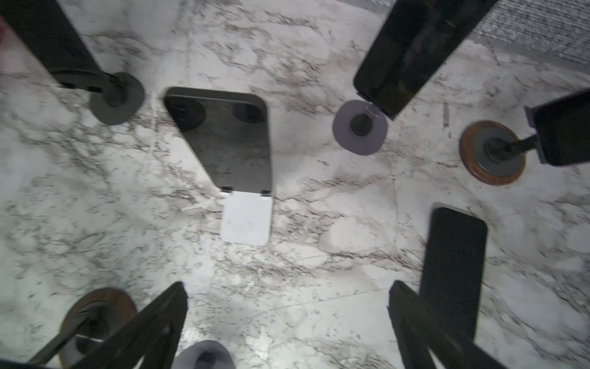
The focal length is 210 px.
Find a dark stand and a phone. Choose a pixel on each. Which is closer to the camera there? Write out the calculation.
Dark stand: pixel (64, 42), depth: about 22.4 cm
Phone: pixel (455, 245), depth: about 27.1 cm
Comparison: 22.4 < 27.1
Closer: dark stand
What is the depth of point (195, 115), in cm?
14.3
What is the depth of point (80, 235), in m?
0.28
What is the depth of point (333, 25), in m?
0.36
